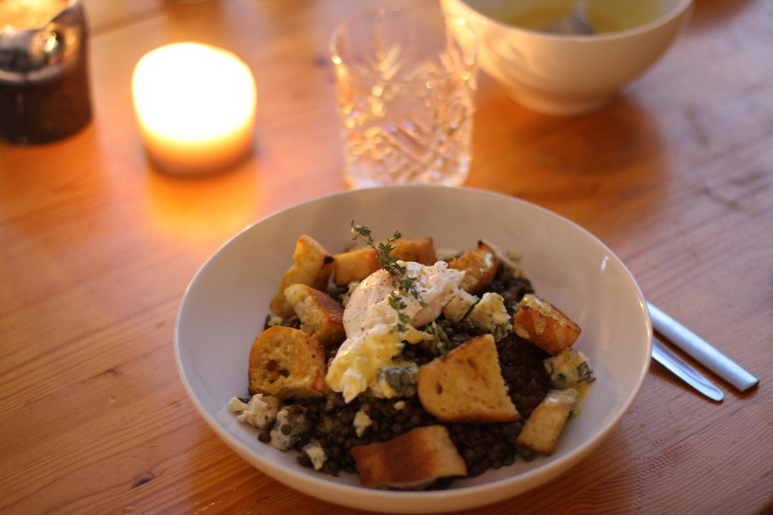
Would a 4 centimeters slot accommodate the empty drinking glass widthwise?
no
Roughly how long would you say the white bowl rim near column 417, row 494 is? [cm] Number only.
18.1
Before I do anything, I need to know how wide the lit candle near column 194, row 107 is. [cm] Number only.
7.4
